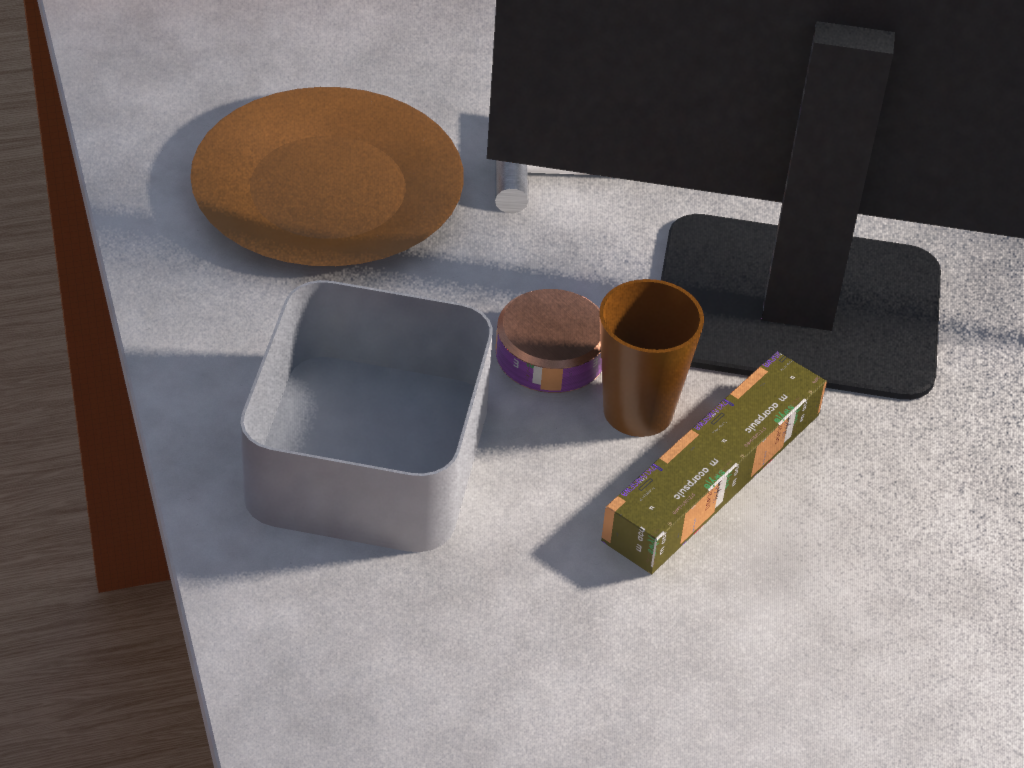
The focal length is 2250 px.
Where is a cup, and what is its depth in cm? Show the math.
Position in the image: (642, 373)
Edges: (651, 279), (651, 435)
Span in the image = 435 - 279 = 156 px
Physical span: about 11.7 cm
Depth = focal length * physical span / span in the image = 2250 * 11.7 / 156 = 168.8 cm
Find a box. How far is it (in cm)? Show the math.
Position in the image: (712, 462)
Edges: (687, 433), (740, 488)
Span in the image = sqrt((740 - 687)^2 + (488 - 433)^2) = 76 px
Physical span: about 5.6 cm
Depth = focal length * physical span / span in the image = 2250 * 5.6 / 76 = 165.8 cm
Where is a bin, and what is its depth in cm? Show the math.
Position in the image: (367, 411)
Edges: (249, 393), (479, 435)
Span in the image = sqrt((479 - 249)^2 + (435 - 393)^2) = 234 px
Physical span: about 16.7 cm
Depth = focal length * physical span / span in the image = 2250 * 16.7 / 234 = 160.6 cm
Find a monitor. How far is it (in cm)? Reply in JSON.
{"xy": [792, 139], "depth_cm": 165.1}
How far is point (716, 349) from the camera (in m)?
1.724
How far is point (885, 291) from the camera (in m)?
1.779
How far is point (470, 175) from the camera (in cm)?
186.4
